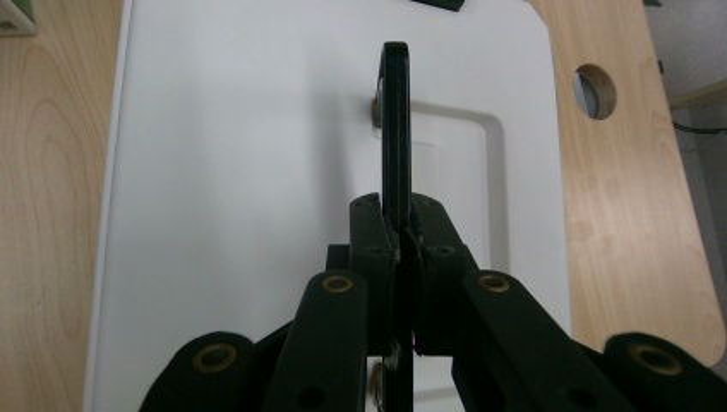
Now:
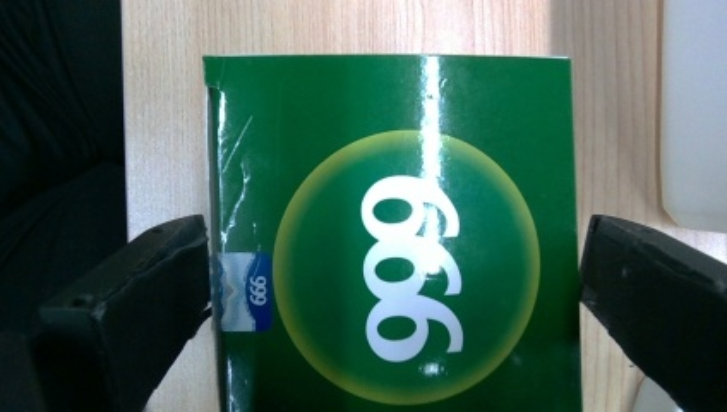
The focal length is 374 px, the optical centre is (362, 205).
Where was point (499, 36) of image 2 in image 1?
out of view
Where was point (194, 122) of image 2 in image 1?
out of view
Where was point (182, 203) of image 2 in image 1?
out of view
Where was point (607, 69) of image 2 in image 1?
out of view
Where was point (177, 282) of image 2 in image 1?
on the gripper
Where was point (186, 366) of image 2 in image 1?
out of view
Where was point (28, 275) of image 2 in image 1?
out of view
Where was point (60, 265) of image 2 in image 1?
out of view
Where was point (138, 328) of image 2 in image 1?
on the gripper
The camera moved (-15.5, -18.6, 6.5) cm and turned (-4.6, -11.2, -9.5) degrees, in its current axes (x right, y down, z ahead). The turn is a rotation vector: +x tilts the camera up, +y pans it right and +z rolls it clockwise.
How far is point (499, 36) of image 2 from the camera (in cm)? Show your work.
Same point in image 1: out of view, so can't triangulate
Estimated depth ≈ 15.5 cm
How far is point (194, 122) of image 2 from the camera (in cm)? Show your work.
Same point in image 1: out of view, so can't triangulate
Estimated depth ≈ 14.1 cm
